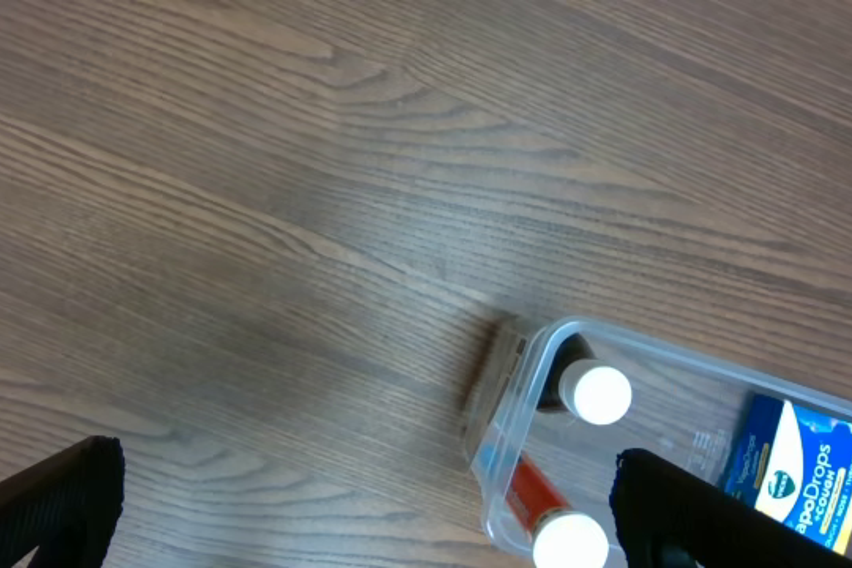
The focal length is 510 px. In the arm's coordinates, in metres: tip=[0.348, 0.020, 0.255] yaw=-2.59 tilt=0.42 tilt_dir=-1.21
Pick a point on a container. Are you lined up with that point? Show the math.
Container: at (696, 388)
Spot straight below the gripper: (331, 318)
Offset right in the picture ≈ 0.272 m
Offset up in the picture ≈ -0.051 m
Picture right, in the arm's axes = (cos(yaw), sin(yaw)) = (cos(-2.59), sin(-2.59)) = (-0.852, -0.524)
Picture up, in the arm's axes = (-sin(yaw), cos(yaw)) = (0.524, -0.852)
Move = offset right × picture right + offset up × picture up = 0.272 × (-0.852, -0.524) + (-0.051) × (0.524, -0.852) = (-0.258, -0.099) m
New position = tip + move = (0.348, 0.020) + (-0.258, -0.099) = (0.090, -0.079) m
Length of the move = √((-0.258)² + (-0.099)²) = 0.276 m
Lined up (within 0.02 m)? 0.276 ≥ 0.02, so no
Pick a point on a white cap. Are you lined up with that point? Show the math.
White cap: at (570, 537)
Spot straight below the gripper: (331, 318)
Offset right in the picture ≈ 0.106 m
Offset up in the picture ≈ -0.084 m
Picture right, in the arm's axes = (cos(yaw), sin(yaw)) = (cos(-2.59), sin(-2.59)) = (-0.852, -0.524)
Picture up, in the arm's axes = (-sin(yaw), cos(yaw)) = (0.524, -0.852)
Move = offset right × picture right + offset up × picture up = 0.106 × (-0.852, -0.524) + (-0.084) × (0.524, -0.852) = (-0.134, 0.016) m
New position = tip + move = (0.348, 0.020) + (-0.134, 0.016) = (0.214, 0.036) m
Length of the move = √((-0.134)² + 0.016²) = 0.135 m
Lined up (within 0.02 m)? 0.135 ≥ 0.02, so no
